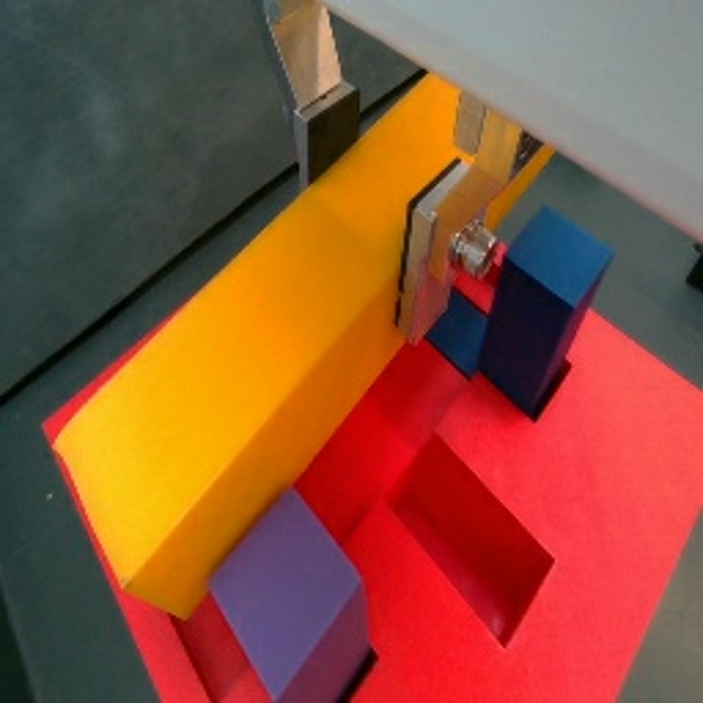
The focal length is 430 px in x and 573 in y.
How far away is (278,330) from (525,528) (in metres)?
0.123

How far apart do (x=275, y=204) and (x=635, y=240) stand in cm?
27.7

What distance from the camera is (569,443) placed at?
0.187 meters

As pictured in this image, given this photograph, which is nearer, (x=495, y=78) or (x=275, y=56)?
(x=495, y=78)

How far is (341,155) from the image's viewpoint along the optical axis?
0.139 metres

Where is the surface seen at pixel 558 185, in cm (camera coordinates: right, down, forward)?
(17.6, -10.4, 34.8)

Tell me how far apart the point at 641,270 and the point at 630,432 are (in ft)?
0.518

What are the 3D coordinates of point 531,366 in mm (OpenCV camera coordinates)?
(78, 4, 179)

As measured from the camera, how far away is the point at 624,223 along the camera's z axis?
32.3cm

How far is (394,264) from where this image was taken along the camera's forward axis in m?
0.120

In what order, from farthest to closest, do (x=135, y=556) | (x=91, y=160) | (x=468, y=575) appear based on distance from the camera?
(x=91, y=160), (x=468, y=575), (x=135, y=556)

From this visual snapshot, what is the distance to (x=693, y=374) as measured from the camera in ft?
0.855

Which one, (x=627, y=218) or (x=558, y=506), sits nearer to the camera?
(x=558, y=506)

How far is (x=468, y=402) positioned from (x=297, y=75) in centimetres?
13.0

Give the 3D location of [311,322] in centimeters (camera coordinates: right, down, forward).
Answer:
(-0.8, -0.6, 11.2)

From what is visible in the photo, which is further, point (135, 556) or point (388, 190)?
point (388, 190)

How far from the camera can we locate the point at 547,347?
0.548 feet

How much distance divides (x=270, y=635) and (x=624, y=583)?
137mm

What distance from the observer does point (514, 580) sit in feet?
0.643

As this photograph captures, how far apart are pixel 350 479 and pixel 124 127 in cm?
25.2

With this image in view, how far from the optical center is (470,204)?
0.105 m

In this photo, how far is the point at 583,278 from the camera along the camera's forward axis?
0.156 meters

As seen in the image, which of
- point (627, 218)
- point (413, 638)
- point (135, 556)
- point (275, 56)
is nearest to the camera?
point (135, 556)
